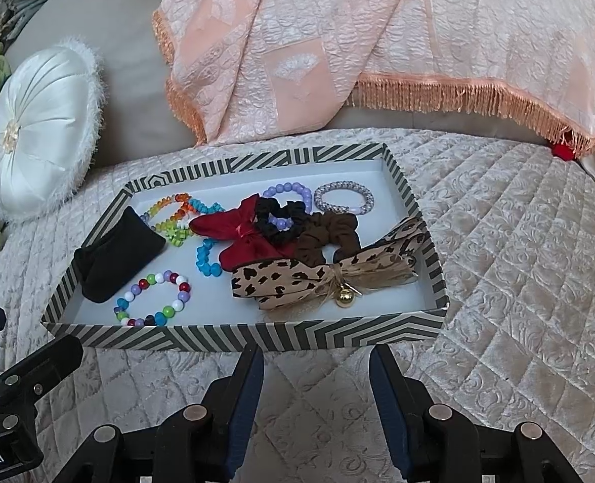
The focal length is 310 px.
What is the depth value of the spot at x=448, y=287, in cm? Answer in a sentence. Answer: The spot at x=448, y=287 is at a depth of 22 cm.
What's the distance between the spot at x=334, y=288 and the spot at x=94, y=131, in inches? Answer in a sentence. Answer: The spot at x=334, y=288 and the spot at x=94, y=131 are 20 in apart.
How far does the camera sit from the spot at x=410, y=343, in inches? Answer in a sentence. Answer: The spot at x=410, y=343 lies at roughly 7 in from the camera.
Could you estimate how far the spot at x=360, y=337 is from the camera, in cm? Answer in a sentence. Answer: Along the camera's viewing axis, the spot at x=360, y=337 is 18 cm out.
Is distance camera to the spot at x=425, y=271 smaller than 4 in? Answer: No
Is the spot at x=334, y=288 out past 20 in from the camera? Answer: No
